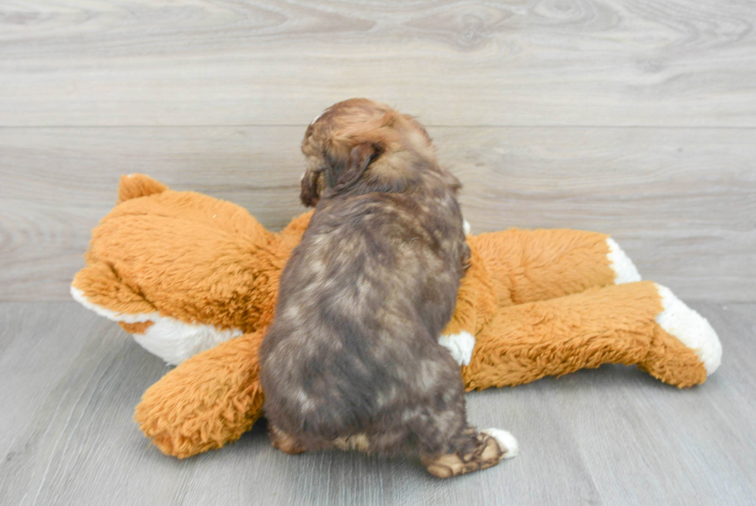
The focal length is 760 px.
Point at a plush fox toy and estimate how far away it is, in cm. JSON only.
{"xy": [242, 263], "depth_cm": 56.7}
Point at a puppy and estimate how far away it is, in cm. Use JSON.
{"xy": [374, 300], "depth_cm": 48.1}
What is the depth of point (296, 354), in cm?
47.2
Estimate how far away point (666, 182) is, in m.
0.675
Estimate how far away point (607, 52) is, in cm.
63.2
